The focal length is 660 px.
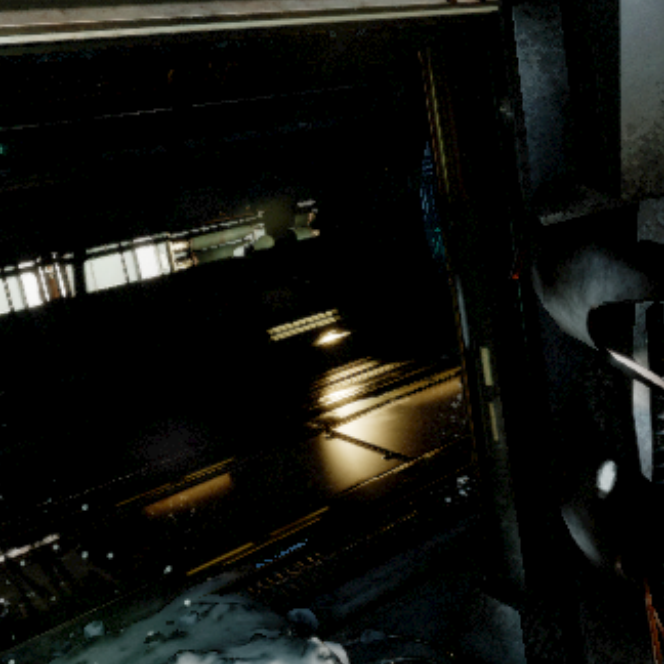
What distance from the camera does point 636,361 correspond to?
1.91m

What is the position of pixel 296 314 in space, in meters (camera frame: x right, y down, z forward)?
(-0.64, -0.29, 10.57)

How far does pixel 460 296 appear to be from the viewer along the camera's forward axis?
105 inches

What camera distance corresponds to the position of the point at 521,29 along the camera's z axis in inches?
90.5

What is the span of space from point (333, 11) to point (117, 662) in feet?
12.3

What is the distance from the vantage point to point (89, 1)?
175 centimetres

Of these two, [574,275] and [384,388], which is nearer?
[574,275]

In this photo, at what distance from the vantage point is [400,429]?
7.32 m

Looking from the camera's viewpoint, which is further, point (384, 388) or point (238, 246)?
point (238, 246)

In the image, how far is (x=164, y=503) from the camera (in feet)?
20.6

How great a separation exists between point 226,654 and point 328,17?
2983mm

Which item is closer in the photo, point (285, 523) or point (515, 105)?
point (515, 105)

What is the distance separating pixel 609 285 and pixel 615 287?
2 centimetres

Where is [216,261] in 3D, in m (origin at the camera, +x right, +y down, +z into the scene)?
(-1.98, -1.19, 10.76)

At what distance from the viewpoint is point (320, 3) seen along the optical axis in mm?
2148

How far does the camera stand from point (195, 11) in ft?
6.16

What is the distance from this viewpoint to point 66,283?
933 cm

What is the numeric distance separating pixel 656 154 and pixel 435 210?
63.0 feet

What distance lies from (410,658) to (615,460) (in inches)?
62.9

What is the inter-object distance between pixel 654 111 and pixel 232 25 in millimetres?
1058

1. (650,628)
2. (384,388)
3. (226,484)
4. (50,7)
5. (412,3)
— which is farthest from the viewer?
(384,388)

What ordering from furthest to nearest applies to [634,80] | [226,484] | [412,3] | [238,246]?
1. [238,246]
2. [226,484]
3. [412,3]
4. [634,80]

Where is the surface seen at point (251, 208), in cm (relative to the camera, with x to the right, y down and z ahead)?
(-147, -217, 1130)
